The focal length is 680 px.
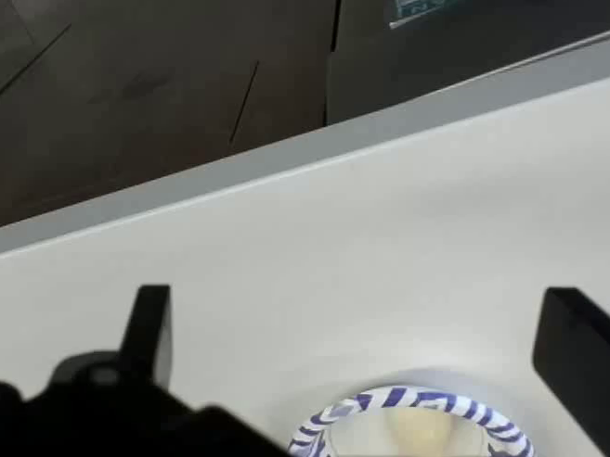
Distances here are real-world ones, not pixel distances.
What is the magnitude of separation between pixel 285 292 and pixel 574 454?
0.724 feet

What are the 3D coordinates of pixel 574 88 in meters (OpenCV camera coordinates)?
(0.115, -0.060, 0.312)

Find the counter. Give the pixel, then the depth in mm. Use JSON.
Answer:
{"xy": [356, 314], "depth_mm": 399}

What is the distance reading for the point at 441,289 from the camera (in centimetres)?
38.3

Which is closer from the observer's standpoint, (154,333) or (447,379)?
(154,333)

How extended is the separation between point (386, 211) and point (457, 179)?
1.49 inches

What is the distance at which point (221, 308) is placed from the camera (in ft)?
1.333

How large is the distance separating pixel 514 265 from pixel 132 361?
0.934ft

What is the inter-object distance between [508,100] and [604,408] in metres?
0.208

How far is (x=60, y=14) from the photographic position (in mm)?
1227

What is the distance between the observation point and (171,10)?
119.2 centimetres

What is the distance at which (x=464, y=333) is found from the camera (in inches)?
15.76

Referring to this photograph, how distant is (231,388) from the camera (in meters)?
0.450

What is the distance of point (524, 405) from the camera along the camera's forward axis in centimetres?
43.1

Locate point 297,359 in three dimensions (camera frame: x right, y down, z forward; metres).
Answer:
(-0.005, 0.082, 0.426)

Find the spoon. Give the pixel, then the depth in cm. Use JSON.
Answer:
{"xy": [420, 429], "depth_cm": 44.8}

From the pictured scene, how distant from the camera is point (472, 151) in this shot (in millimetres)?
332

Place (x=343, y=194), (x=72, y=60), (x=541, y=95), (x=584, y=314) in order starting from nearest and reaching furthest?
1. (x=584, y=314)
2. (x=541, y=95)
3. (x=343, y=194)
4. (x=72, y=60)

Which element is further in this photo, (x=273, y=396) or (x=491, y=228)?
(x=273, y=396)
